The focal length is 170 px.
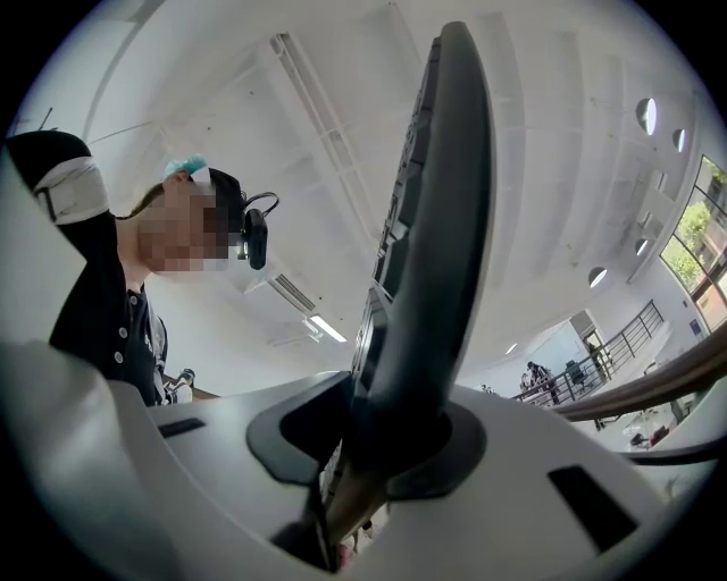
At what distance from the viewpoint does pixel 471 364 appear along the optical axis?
157.77 inches

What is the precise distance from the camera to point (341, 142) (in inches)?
63.89

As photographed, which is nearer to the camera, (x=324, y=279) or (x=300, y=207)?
(x=300, y=207)

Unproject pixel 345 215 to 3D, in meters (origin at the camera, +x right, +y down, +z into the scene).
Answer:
(-0.304, -1.060, 2.329)

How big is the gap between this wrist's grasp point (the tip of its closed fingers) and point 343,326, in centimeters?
440.9

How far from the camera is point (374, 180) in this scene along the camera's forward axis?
205.9 cm

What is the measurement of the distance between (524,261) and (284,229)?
17.765ft

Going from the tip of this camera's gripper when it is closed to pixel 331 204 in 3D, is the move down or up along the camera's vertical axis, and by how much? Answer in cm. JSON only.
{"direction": "up", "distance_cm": 121.3}

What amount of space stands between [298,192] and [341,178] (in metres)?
0.605

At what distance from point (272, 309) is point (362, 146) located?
3.034 meters

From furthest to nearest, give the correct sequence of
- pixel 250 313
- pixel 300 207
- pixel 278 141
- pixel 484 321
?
pixel 484 321
pixel 250 313
pixel 300 207
pixel 278 141

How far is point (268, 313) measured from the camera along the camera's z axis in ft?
10.229

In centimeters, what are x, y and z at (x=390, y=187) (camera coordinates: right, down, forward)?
(31.5, -139.8, 215.6)

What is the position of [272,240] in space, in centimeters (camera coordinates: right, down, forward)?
(-150.1, -77.8, 245.7)

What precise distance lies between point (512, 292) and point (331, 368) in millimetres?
5725

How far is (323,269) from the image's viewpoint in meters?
3.024

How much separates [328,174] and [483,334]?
491.6 centimetres

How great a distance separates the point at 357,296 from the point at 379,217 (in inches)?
72.18

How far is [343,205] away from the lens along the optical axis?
7.291 feet

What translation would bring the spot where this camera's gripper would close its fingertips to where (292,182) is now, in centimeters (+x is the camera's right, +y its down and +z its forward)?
(-95.8, -143.8, 180.3)

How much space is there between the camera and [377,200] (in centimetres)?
225.4

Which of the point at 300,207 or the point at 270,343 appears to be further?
the point at 270,343

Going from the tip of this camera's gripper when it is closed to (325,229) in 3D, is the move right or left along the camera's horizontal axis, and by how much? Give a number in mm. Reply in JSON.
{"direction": "left", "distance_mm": 621}

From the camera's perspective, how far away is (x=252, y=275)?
2454mm

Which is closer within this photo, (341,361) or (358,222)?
(358,222)

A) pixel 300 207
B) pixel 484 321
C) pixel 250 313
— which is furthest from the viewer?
pixel 484 321

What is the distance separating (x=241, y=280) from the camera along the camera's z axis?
8.228ft
